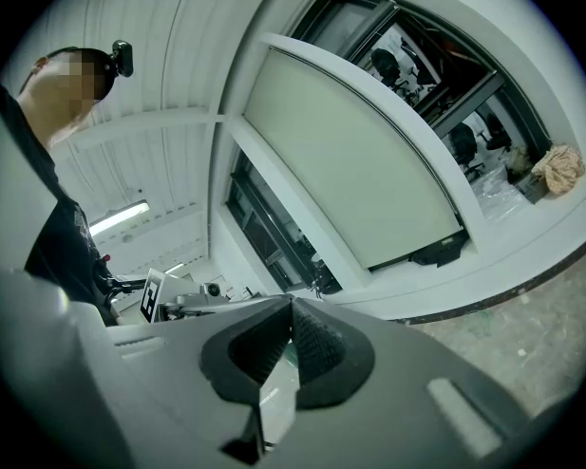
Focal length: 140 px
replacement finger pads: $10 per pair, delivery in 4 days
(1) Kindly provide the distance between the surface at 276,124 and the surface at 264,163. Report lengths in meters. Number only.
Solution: 0.36
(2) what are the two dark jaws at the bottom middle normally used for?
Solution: gripping and picking things up
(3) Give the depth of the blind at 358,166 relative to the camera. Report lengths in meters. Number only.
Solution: 0.78
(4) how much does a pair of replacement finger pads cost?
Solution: $10
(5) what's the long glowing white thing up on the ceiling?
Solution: a strip light
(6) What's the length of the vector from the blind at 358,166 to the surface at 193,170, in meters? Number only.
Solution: 2.19
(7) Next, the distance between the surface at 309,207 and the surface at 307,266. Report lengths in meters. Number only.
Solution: 1.02
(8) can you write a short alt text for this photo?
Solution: a fisheye view over a gripper's dark jaws, with a person in dark clothes on the left and a white room behind.
